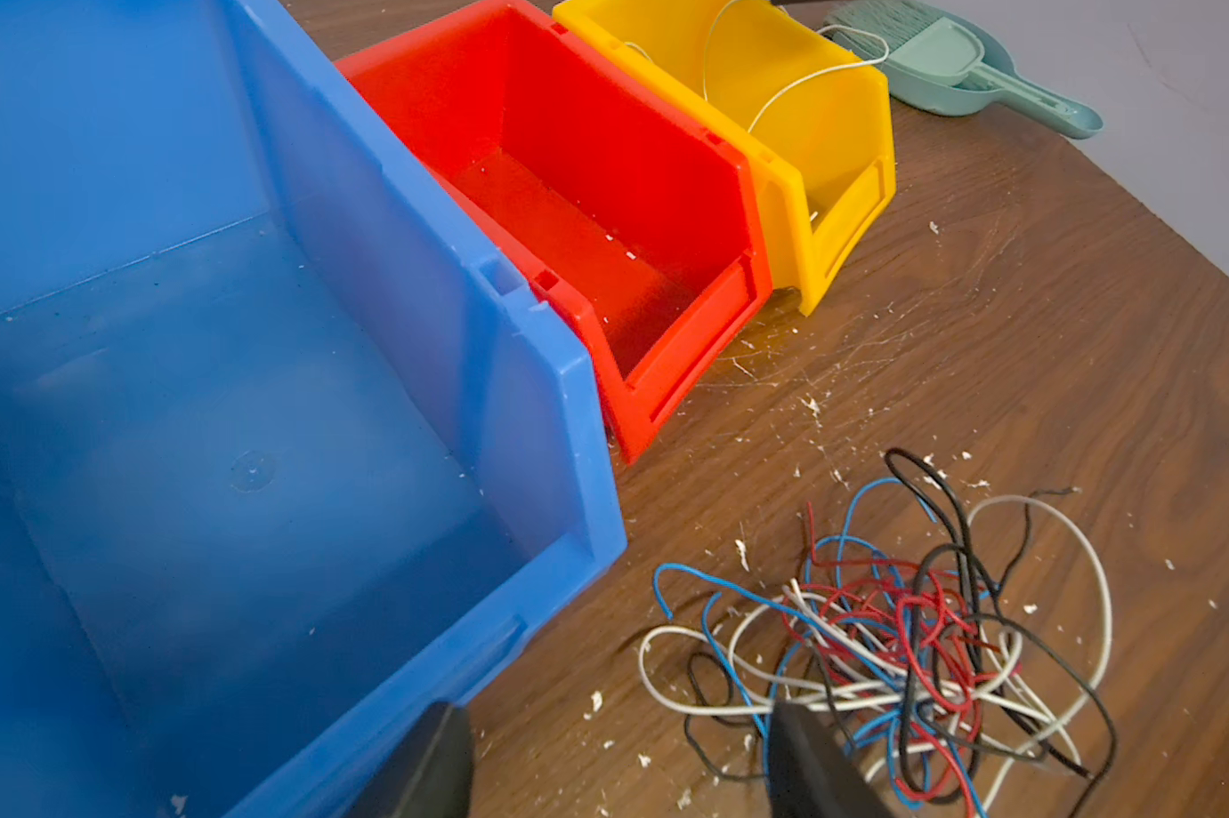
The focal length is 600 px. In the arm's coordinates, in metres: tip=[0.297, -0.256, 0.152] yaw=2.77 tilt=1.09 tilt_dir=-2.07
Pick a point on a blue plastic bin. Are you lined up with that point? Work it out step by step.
Blue plastic bin: at (185, 496)
Where the gripper would land, going straight down: (518, 768)
Gap right in the picture ≈ -0.129 m
Gap up in the picture ≈ 0.078 m
Picture right, in the arm's axes = (cos(yaw), sin(yaw)) = (cos(2.77), sin(2.77)) = (-0.932, 0.363)
Picture up, in the arm's axes = (-sin(yaw), cos(yaw)) = (-0.363, -0.932)
Move = gap right * picture right + gap up * picture up = -0.129 * (-0.932, 0.363) + 0.078 * (-0.363, -0.932) = (0.092, -0.120) m
Goal = tip + move = (0.297, -0.256) + (0.092, -0.120) = (0.389, -0.376) m
Distance to move = sqrt(0.092^2 + (-0.120)^2) = 0.151 m
Lined up (within 0.02 m)? 0.151 >= 0.02, so no
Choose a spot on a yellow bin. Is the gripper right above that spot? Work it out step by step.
Yellow bin: at (820, 144)
Where the gripper would land, going straight down: (518, 768)
Gap right in the picture ≈ 0.150 m
Gap up in the picture ≈ 0.298 m
Picture right, in the arm's axes = (cos(yaw), sin(yaw)) = (cos(2.77), sin(2.77)) = (-0.932, 0.363)
Picture up, in the arm's axes = (-sin(yaw), cos(yaw)) = (-0.363, -0.932)
Move = gap right * picture right + gap up * picture up = 0.150 * (-0.932, 0.363) + 0.298 * (-0.363, -0.932) = (-0.248, -0.223) m
Goal = tip + move = (0.297, -0.256) + (-0.248, -0.223) = (0.049, -0.479) m
Distance to move = sqrt((-0.248)^2 + (-0.223)^2) = 0.334 m
Lined up (within 0.02 m)? 0.334 >= 0.02, so no
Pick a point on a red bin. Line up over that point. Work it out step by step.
Red bin: at (601, 185)
Where the gripper would land, going straight down: (518, 768)
Gap right in the picture ≈ 0.019 m
Gap up in the picture ≈ 0.241 m
Picture right, in the arm's axes = (cos(yaw), sin(yaw)) = (cos(2.77), sin(2.77)) = (-0.932, 0.363)
Picture up, in the arm's axes = (-sin(yaw), cos(yaw)) = (-0.363, -0.932)
Move = gap right * picture right + gap up * picture up = 0.019 * (-0.932, 0.363) + 0.241 * (-0.363, -0.932) = (-0.105, -0.218) m
Goal = tip + move = (0.297, -0.256) + (-0.105, -0.218) = (0.192, -0.474) m
Distance to move = sqrt((-0.105)^2 + (-0.218)^2) = 0.242 m
Lined up before moving (within 0.02 m)? 0.242 >= 0.02, so no
